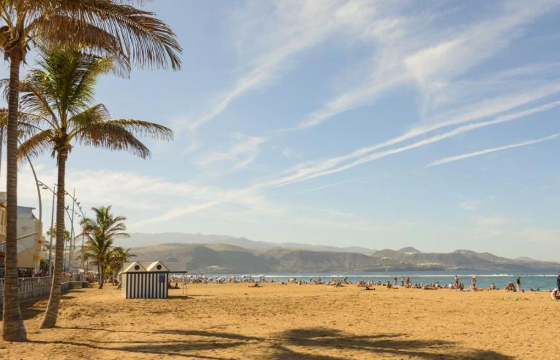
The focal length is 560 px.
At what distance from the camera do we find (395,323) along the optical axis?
56.9 feet

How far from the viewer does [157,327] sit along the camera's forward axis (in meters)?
16.6

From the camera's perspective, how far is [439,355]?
10960mm

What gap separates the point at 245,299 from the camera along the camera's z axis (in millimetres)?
32856

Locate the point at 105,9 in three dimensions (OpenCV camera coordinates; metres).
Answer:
(-2.93, -2.89, 9.66)

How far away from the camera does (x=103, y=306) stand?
24926 millimetres

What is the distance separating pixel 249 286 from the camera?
217 feet

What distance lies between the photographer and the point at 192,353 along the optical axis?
11.6 meters

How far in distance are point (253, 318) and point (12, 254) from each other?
8727 millimetres

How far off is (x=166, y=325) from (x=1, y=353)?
6246 mm

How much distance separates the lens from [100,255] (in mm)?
53926

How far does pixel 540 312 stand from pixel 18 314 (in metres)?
18.1

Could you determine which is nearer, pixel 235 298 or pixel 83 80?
pixel 83 80

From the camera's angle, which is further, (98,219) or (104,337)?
(98,219)

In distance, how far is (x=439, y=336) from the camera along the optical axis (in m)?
13.9

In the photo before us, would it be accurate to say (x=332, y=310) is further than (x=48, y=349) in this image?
Yes

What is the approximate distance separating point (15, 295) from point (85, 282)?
49.8m

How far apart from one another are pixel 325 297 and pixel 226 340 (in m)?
21.4

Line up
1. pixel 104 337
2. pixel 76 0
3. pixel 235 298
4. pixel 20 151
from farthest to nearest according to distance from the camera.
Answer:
pixel 235 298 > pixel 20 151 > pixel 104 337 > pixel 76 0

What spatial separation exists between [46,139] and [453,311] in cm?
1602

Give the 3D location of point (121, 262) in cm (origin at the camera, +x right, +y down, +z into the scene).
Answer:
(-1923, 1019, 6913)

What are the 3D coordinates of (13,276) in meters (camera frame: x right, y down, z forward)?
(-6.15, 2.24, 13.28)

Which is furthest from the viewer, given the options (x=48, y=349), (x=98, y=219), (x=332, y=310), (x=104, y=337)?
(x=98, y=219)
